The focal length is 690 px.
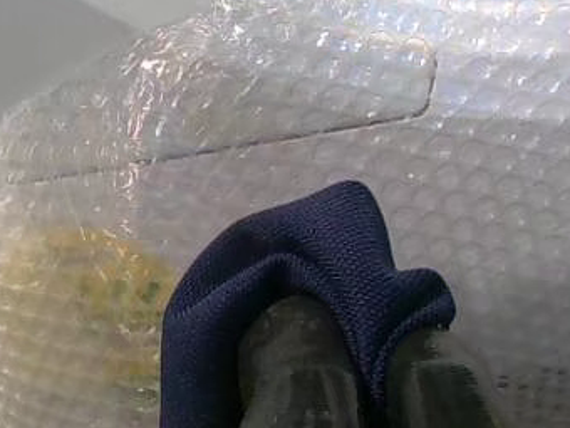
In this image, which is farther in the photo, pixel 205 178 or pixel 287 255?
pixel 205 178

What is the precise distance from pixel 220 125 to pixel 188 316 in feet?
0.371

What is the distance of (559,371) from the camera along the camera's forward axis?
0.233 metres

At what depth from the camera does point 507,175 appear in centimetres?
20.6

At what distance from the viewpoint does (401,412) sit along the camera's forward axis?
0.224 ft

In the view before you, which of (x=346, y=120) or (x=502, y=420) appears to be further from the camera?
(x=346, y=120)

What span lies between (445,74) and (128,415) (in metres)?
0.155

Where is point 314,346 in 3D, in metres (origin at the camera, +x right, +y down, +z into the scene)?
(0.003, 0.016, 0.080)

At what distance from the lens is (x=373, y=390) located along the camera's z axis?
77mm

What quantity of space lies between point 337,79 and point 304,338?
0.130m

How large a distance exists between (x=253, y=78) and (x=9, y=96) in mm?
76

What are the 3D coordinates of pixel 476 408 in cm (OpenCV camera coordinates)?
(1.9, 1.9, 6.5)

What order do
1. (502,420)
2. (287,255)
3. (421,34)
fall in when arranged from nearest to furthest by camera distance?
(502,420) → (287,255) → (421,34)

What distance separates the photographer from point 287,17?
19.8 cm

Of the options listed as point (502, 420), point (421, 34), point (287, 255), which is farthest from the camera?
point (421, 34)

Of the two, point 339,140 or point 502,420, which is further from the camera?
point 339,140

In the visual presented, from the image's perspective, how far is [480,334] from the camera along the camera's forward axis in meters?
0.227

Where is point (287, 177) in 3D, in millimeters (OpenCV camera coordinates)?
(1, -11, 210)

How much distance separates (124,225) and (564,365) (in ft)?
0.515

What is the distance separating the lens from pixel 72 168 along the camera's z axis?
0.213 metres

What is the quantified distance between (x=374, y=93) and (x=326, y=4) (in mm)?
29

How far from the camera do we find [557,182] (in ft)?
0.675

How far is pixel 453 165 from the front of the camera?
8.11 inches
